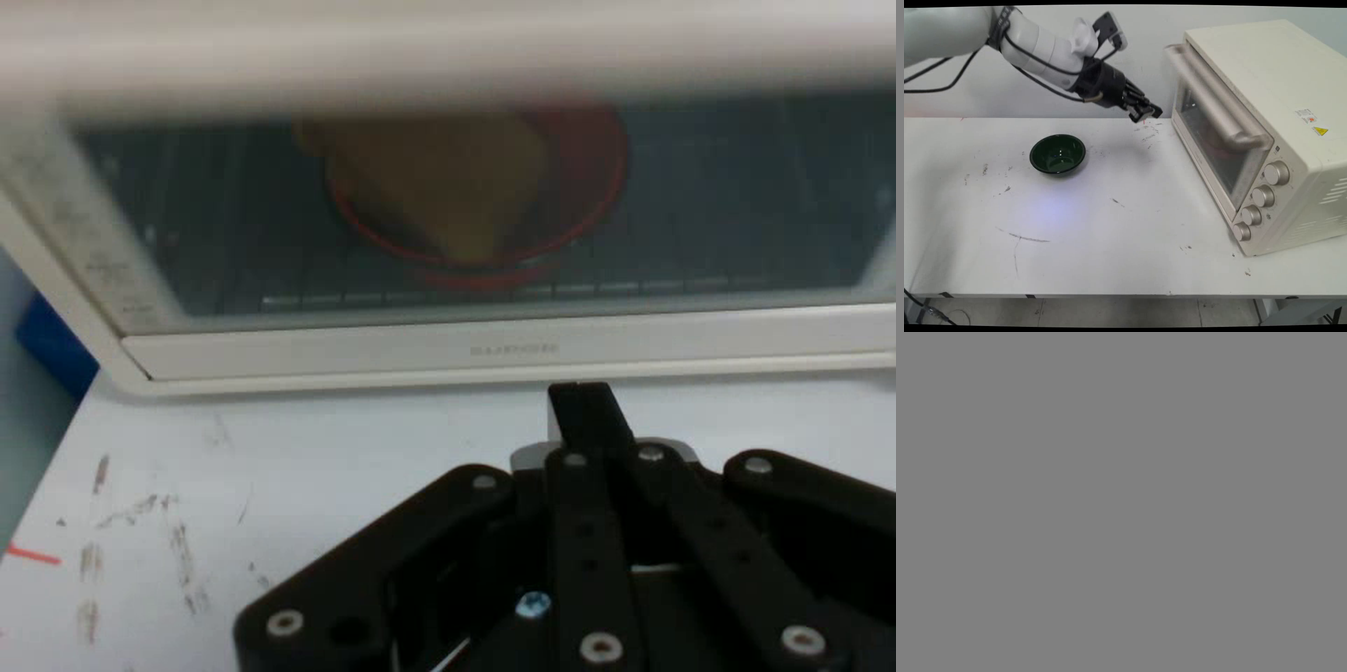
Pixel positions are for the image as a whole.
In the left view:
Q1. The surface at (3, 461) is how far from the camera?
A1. 26.6 inches.

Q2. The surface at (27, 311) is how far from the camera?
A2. 26.8 inches.

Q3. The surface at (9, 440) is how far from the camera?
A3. 26.9 inches.

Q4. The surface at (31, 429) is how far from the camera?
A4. 27.9 inches.

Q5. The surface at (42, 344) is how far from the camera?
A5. 26.5 inches.

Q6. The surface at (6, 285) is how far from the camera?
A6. 26.6 inches.

